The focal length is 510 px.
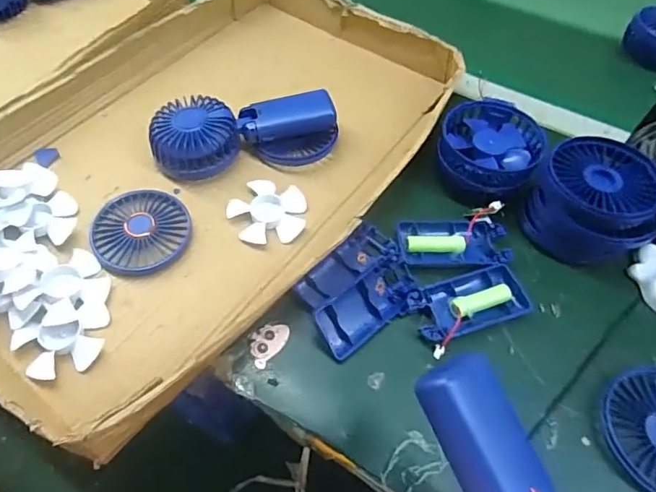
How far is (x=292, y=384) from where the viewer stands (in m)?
0.39

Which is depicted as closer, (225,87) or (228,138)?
(228,138)

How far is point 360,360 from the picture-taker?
1.316ft

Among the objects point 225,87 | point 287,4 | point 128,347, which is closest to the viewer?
point 128,347

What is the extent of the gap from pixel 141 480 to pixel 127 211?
2.509ft

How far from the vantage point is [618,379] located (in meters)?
0.40

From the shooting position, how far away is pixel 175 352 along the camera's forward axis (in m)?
0.38

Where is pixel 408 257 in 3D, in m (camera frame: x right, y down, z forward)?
(0.067, 0.009, 0.447)

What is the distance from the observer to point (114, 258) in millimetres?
412

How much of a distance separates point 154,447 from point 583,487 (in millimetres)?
862

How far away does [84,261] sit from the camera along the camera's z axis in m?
0.41

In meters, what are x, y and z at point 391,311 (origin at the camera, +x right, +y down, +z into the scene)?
(0.050, 0.053, 0.425)

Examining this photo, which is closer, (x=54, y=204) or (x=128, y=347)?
(x=128, y=347)

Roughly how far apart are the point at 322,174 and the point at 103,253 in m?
0.22

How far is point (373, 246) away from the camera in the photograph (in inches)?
17.94

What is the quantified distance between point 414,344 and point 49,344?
281mm

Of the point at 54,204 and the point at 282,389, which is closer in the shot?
the point at 282,389

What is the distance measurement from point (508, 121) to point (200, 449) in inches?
34.18

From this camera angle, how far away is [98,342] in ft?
1.24

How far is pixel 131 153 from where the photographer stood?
493 millimetres

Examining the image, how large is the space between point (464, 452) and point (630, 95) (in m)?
0.49

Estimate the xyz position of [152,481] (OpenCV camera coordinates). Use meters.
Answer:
(-0.350, 0.463, 0.995)

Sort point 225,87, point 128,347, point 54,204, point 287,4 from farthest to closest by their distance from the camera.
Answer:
point 287,4 → point 225,87 → point 54,204 → point 128,347
